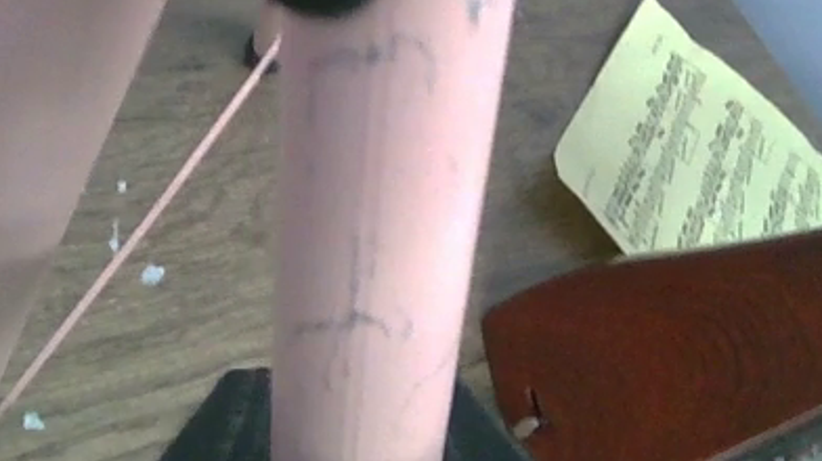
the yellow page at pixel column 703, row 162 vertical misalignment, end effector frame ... 0.15 m down
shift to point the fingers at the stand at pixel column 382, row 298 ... 0.00 m right, then 0.03 m up
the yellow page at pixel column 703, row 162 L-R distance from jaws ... 0.21 m right
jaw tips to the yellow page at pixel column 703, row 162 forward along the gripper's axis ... 0.35 m
